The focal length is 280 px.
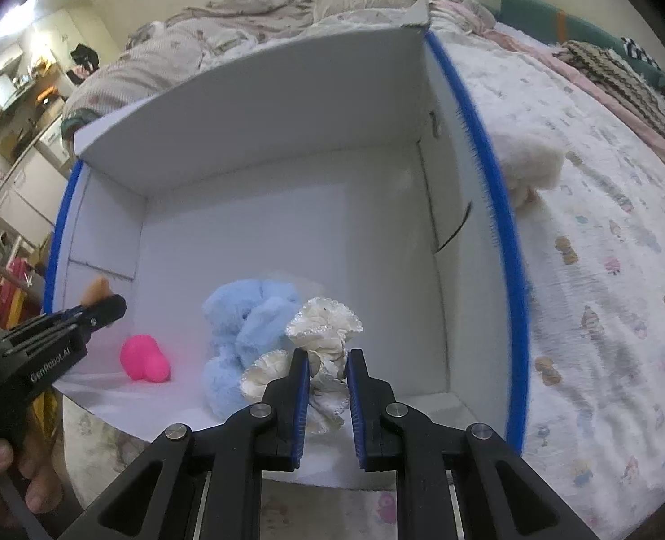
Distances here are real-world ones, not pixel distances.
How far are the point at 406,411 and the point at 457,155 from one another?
0.395 ft

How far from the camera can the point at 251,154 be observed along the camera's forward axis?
24.0 cm

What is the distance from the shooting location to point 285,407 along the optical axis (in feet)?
0.260

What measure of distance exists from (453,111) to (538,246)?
0.545 feet

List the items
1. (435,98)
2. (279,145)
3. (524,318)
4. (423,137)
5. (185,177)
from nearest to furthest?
1. (524,318)
2. (435,98)
3. (423,137)
4. (279,145)
5. (185,177)

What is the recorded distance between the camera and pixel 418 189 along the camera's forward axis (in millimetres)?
214

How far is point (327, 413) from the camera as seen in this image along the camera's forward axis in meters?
0.110

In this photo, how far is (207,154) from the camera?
0.760 ft

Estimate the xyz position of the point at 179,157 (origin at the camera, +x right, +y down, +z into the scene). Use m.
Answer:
(-0.150, -0.115, 0.227)

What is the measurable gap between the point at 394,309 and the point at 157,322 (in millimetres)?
232

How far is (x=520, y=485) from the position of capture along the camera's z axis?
4.1cm

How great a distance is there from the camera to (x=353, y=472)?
8.3 cm

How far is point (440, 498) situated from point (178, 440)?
7.0cm

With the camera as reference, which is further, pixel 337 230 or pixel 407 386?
pixel 337 230

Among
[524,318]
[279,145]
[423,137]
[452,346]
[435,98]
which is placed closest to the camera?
[524,318]

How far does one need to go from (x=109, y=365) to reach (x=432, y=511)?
0.314 m

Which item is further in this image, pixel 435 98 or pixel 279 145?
pixel 279 145

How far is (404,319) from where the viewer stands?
0.638ft

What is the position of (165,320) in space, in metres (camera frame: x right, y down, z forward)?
(-0.169, 0.048, 0.239)

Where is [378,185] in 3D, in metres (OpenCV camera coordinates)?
(0.039, -0.071, 0.223)

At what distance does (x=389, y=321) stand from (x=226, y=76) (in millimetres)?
215

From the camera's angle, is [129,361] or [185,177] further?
[185,177]

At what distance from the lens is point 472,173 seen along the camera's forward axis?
4.16 inches
